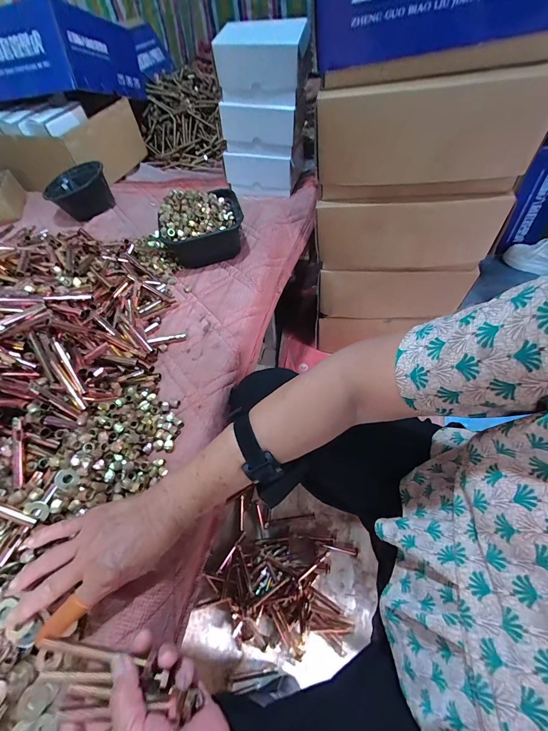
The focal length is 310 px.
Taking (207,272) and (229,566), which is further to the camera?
(229,566)

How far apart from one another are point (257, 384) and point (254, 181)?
0.593 meters

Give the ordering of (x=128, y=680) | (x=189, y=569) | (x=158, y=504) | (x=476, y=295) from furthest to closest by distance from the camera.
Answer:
(x=476, y=295), (x=189, y=569), (x=158, y=504), (x=128, y=680)

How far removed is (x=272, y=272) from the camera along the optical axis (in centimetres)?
68.6

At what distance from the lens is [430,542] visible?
0.306 metres

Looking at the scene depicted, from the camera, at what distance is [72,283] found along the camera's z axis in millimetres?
493

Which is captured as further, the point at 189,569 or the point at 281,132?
the point at 281,132

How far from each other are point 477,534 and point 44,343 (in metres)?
0.546

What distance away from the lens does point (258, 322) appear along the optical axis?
2.033 ft

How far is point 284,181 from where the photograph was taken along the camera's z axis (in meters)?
0.779

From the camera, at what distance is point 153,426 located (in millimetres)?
434

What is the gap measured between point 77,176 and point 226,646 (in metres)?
1.164

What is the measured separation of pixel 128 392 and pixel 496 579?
0.461m

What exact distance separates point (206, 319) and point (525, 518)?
1.606ft

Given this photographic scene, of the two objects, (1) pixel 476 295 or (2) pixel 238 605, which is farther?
(1) pixel 476 295

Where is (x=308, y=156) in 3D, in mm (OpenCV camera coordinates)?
(98, -588, 885)

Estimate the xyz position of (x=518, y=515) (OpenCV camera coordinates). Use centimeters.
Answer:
(18.7, 11.4, 24.0)

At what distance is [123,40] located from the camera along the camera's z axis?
2.697ft

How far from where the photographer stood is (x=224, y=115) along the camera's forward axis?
27.61 inches

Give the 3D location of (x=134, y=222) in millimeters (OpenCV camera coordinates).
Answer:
(-346, -356, 781)

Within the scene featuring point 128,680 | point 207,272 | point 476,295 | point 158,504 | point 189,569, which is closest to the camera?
point 128,680

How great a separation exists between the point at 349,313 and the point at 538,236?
0.969 meters

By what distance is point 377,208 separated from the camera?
2.180 ft
